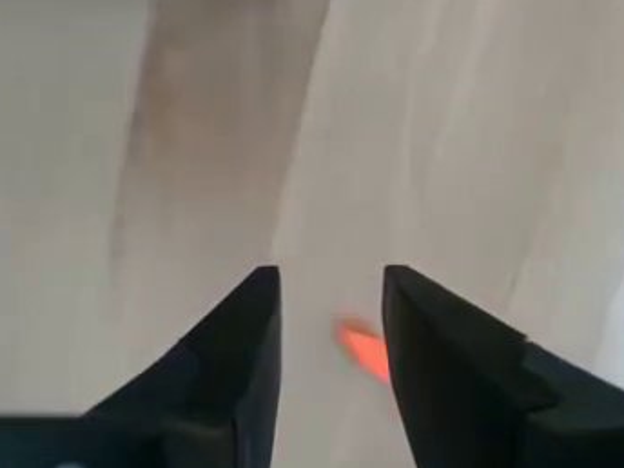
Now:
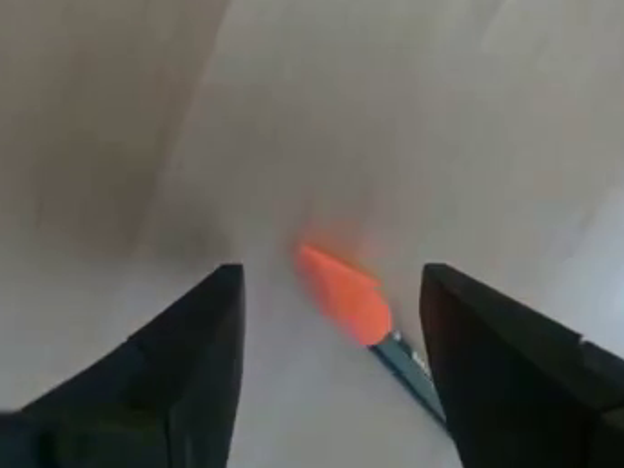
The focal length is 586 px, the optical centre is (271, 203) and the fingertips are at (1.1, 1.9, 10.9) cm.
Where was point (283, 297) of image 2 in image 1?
[332, 359]
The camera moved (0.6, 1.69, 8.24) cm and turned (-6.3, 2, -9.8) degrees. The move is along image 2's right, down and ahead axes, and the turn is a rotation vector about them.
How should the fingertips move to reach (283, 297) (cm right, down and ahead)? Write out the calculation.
In image 1: (332, 359)
Lens distortion: small
With the camera's turn undone = (332, 359) rotated by (6.3, -2, 9.8) degrees = (289, 298)
Parallax in x = 289 − 283 = 6 px, too small to triangulate
Depth ≈ 12.0 cm
Right of the camera = (x − centre x) × depth ÷ focal length = (283 − 271) × 12.0 ÷ 586 = 0.2 cm
Down from the camera = (y − centre y) × depth ÷ focal length = (297 − 203) × 12.0 ÷ 586 = 1.9 cm
Offset = (right, down, depth) − fingertips = (0.2, 1.9, 12.0) − (1.1, 1.9, 10.9) = (-0.9, 0.0, 1.1) cm
If I closed now, would that point be between the fingertips? maybe
